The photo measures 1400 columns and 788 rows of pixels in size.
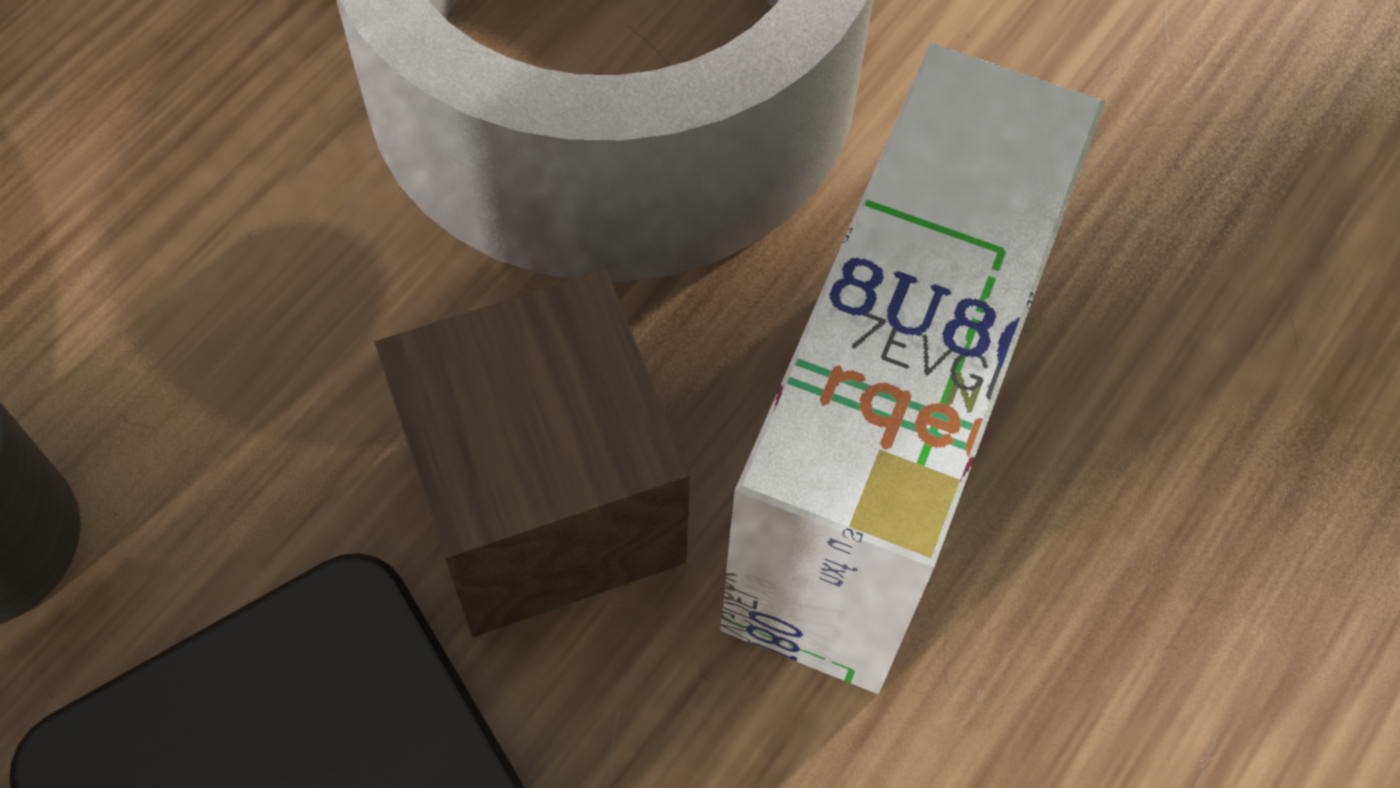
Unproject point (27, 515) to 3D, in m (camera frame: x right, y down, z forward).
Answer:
(-0.112, 0.020, 0.271)

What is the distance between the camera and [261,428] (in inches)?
12.01

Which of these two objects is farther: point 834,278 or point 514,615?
point 514,615

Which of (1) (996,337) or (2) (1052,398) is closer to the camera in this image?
(1) (996,337)

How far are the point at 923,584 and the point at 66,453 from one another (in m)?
0.165

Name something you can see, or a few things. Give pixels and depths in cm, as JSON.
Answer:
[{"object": "cube", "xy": [540, 450], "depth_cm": 26.0}]

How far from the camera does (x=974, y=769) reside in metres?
0.280

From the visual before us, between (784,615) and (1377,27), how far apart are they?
0.639 feet

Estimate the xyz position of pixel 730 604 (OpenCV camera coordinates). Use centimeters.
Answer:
(0.5, 3.5, 27.4)

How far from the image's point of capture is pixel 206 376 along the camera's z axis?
0.309m

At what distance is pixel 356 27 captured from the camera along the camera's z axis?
28.7 centimetres

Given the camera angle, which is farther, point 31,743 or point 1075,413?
point 1075,413

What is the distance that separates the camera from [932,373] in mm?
238

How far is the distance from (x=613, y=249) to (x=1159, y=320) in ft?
0.353

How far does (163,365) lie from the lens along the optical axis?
0.310 metres

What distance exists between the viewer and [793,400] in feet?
0.775

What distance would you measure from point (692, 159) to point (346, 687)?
10.9 cm

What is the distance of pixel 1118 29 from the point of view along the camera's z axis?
1.149 feet
